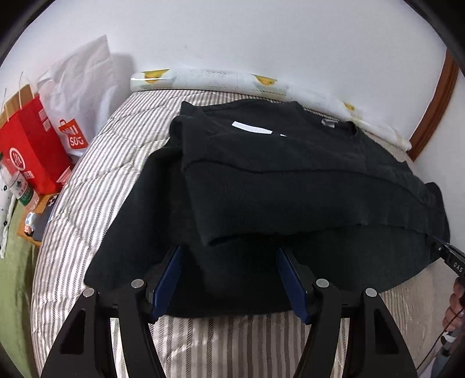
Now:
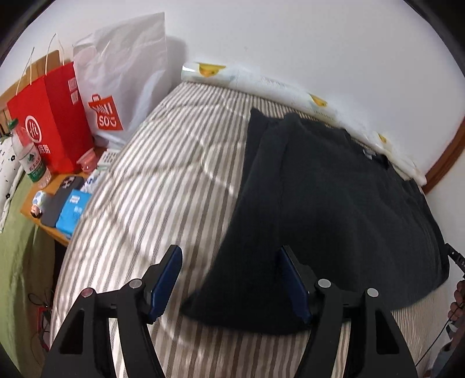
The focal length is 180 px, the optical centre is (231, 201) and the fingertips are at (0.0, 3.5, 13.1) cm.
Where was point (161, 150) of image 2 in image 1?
[106, 157]
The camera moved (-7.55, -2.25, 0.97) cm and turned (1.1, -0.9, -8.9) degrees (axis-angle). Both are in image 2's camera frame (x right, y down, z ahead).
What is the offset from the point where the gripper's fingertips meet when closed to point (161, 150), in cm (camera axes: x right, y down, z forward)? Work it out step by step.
Same point in image 1: (106, 157)
Lens distortion: too large to triangulate
Depth ~ 19.1 cm
Right of the camera ~ -8.1 cm
Down from the camera ~ -5.8 cm
From the fingertips = (right, down, depth) - fingertips = (-8.1, -5.8, 19.1) - (0.0, 3.5, 13.1) = (-8.1, -9.3, 6.0) cm
Is that point where the fingertips would close? no
